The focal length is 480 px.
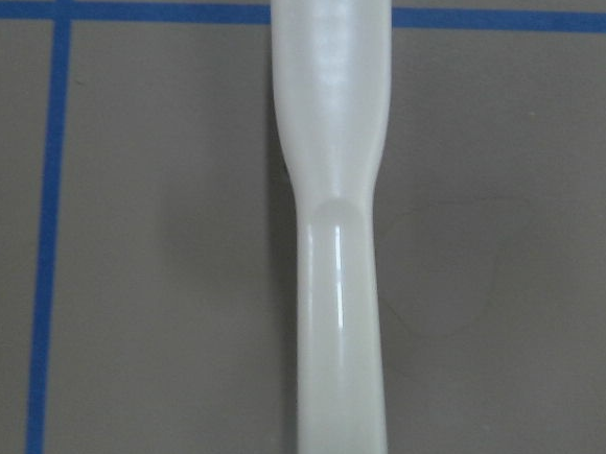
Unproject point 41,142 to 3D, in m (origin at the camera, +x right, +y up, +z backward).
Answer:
(-0.140, 0.045, -0.258)

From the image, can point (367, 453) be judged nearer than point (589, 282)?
Yes

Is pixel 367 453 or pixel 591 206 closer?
pixel 367 453

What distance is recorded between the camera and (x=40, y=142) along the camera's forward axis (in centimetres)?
25.8

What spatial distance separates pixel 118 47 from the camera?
0.26 meters

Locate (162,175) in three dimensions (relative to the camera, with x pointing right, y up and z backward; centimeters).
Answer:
(-7.4, 2.7, -25.5)

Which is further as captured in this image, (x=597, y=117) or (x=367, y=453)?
(x=597, y=117)

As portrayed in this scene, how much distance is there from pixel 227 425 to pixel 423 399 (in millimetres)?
103

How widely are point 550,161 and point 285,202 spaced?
0.443 feet

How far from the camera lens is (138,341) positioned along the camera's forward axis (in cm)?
25.6

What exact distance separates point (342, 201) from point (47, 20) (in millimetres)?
206

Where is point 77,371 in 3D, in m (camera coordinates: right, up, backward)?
(-0.121, -0.078, -0.258)

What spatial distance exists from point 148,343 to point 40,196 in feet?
0.32

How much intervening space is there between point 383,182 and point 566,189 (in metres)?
0.09

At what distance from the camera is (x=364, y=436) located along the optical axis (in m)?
0.14

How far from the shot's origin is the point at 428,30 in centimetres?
24.7

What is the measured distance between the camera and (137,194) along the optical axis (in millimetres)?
256

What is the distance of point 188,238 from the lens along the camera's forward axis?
0.25 metres

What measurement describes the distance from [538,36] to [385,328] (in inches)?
6.57

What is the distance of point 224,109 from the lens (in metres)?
0.25

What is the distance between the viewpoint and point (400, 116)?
9.76 inches
